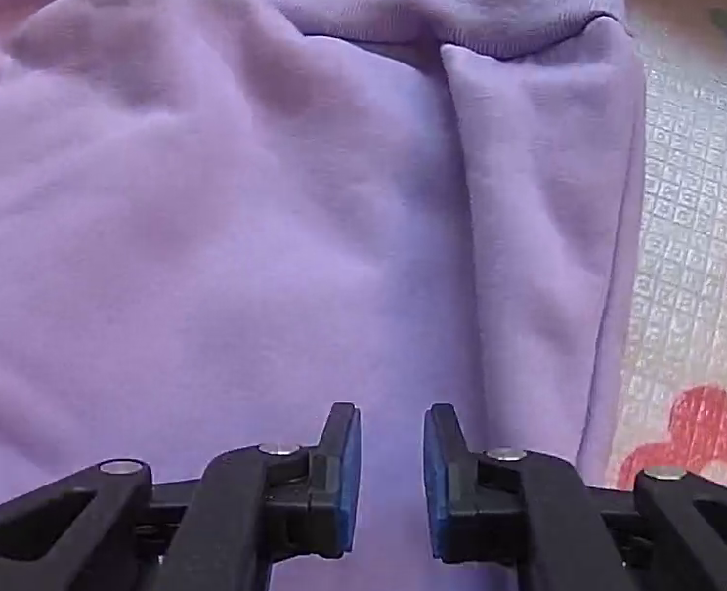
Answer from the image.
In camera coordinates, pixel column 482, row 429 has a depth of 18.3 centimeters.
The distance between the lens and pixel column 241, row 13 is 25.1 centimeters.
Along the camera's viewing axis, pixel column 590, row 282 is 17.9 centimeters out.
